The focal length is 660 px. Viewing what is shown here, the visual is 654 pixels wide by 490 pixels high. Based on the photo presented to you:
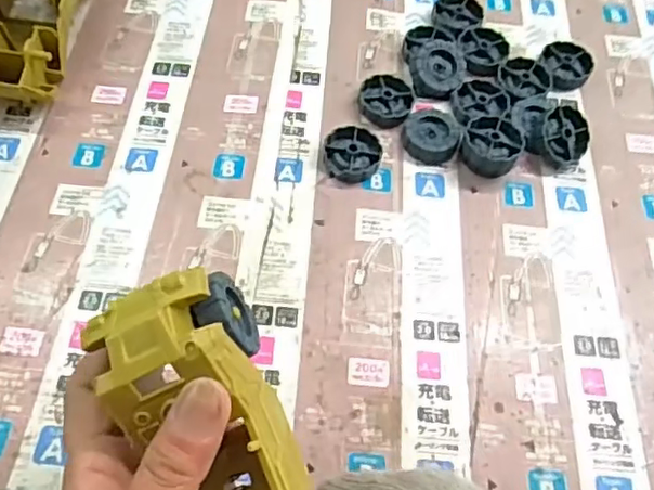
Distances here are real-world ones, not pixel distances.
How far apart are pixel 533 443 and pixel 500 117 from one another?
0.224 metres

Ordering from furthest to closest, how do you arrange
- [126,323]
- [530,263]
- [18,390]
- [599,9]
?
1. [599,9]
2. [530,263]
3. [18,390]
4. [126,323]

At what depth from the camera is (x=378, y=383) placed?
37.2 centimetres

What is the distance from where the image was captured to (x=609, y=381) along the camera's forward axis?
38.4cm

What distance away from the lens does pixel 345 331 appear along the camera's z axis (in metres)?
0.388

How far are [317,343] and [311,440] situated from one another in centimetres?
5.6

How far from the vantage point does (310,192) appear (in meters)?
0.434

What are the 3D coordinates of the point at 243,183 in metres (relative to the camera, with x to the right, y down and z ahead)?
(-0.055, -0.040, 0.434)

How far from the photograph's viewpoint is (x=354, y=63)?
1.629ft

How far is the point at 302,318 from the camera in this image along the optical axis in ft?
1.279

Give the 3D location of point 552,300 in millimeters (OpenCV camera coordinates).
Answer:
(139, 34, 409)

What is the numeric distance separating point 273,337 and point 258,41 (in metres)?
0.240

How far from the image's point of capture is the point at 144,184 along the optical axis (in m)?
0.434

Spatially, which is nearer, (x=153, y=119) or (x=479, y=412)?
(x=479, y=412)

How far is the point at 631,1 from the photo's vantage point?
1.819 ft

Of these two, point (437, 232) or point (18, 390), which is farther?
point (437, 232)

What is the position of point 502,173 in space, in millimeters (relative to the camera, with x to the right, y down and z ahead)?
(117, -47, 444)

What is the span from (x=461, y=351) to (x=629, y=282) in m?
0.122

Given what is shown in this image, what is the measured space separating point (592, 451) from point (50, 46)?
43.0 centimetres

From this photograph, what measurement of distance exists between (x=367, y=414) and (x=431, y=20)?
0.316m

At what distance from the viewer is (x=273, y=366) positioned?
1.220 feet

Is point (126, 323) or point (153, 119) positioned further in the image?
point (153, 119)

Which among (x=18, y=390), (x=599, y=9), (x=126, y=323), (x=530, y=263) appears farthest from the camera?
(x=599, y=9)
